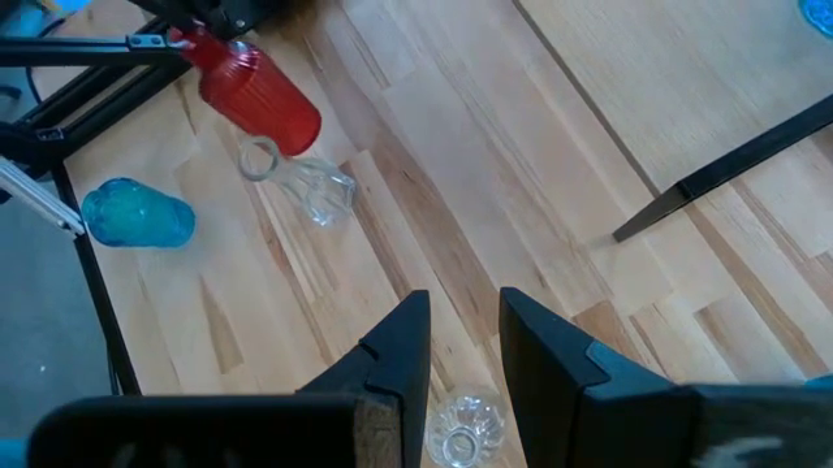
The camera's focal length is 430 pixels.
If a spotlight crossed the photo starting at the left edge, would it light the blue vase at [134, 216] after or before lighting the centre?
[A] before [B] after
[A]

Which direction, left or right, in the camera's frame, would you tell someone to slide the blue vase at [134, 216] so it sits level with the gripper side to side?
[A] left [B] right
[B]

